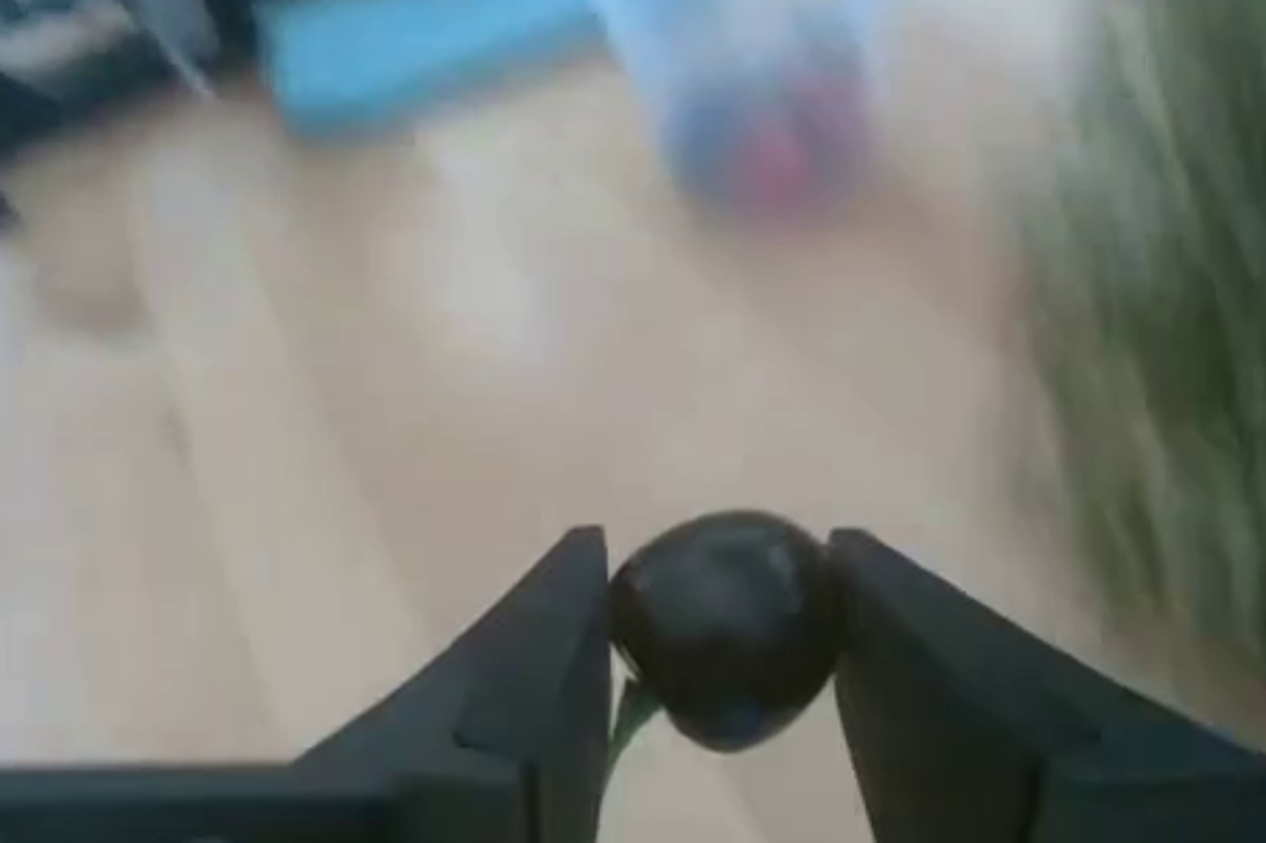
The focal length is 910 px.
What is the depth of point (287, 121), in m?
0.484
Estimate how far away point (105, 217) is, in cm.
45.7
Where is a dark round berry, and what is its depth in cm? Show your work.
Pixel: (724, 628)
Edge pixels: (725, 513), (725, 751)
Apparent size = 751 − 513 = 238 px
Actual size ≈ 2.8 cm
Distance = focal length × actual size ÷ apparent size = 910 × 2.8 ÷ 238 = 10.7 cm
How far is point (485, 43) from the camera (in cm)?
46.5
